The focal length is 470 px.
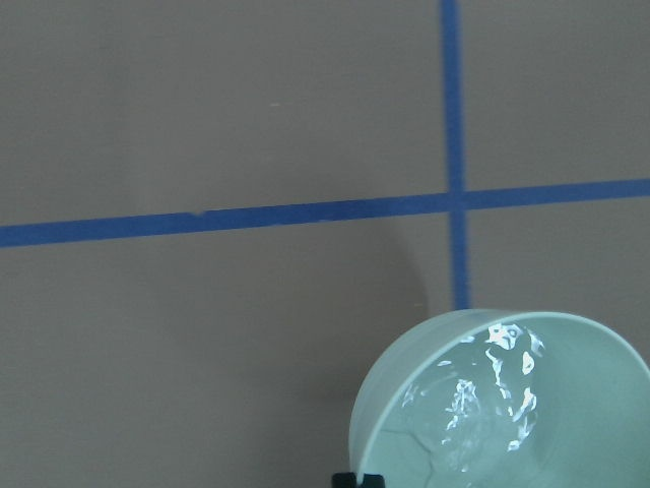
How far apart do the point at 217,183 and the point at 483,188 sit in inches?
5.53

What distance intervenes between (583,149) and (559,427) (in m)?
0.148

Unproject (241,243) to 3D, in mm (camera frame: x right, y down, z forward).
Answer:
(-43, -1, 239)

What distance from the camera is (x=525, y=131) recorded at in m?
0.253

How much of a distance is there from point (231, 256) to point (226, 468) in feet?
0.388

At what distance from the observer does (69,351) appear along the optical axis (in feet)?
0.774

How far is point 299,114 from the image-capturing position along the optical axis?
0.765 feet

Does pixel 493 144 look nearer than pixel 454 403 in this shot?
No

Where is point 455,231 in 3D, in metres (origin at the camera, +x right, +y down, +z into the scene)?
(0.071, -0.008, 0.256)

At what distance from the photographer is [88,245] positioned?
229mm

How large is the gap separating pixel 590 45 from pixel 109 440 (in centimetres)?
33.0

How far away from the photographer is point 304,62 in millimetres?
230

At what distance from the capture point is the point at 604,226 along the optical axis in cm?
27.0

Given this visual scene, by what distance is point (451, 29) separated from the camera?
23.8 cm

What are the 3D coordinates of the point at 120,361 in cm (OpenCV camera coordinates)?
(-10.4, 5.9, 24.0)

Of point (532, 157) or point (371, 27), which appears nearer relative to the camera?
point (371, 27)

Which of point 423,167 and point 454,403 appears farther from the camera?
point 423,167

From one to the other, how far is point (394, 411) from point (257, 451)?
0.301ft

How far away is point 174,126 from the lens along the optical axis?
0.225 metres

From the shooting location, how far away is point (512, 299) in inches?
10.56

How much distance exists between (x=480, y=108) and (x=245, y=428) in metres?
0.213
